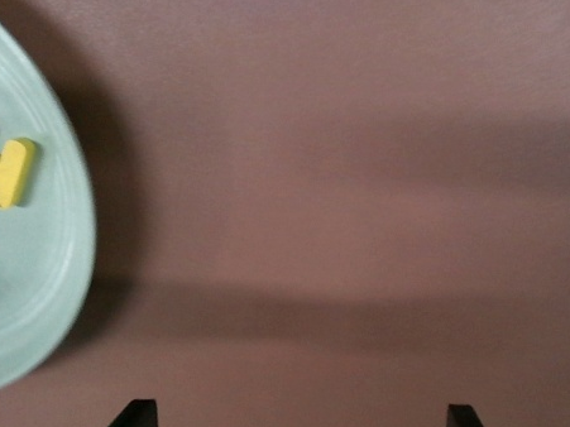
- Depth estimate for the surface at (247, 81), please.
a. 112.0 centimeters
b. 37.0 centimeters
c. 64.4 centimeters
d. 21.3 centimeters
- d
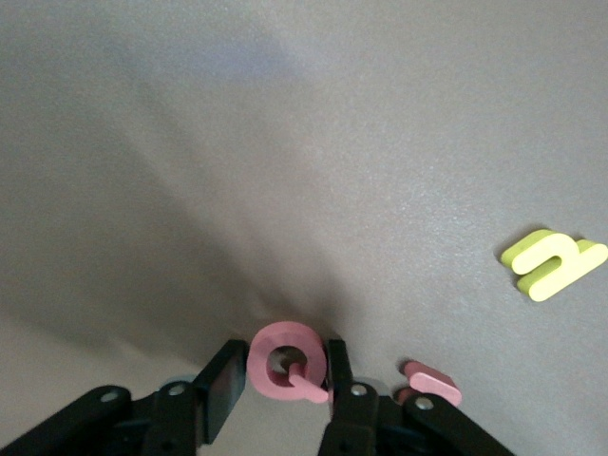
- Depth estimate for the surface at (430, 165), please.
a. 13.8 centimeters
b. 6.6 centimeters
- a
